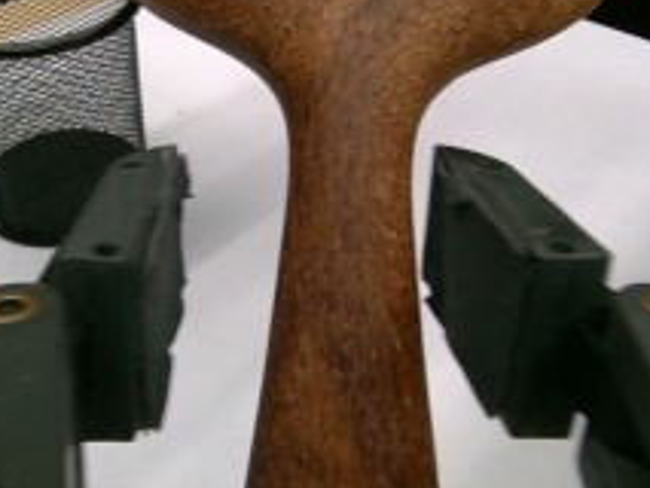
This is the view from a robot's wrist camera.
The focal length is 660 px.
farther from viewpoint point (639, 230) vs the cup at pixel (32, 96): point (639, 230)
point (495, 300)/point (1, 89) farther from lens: point (1, 89)
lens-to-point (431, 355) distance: 261 millimetres
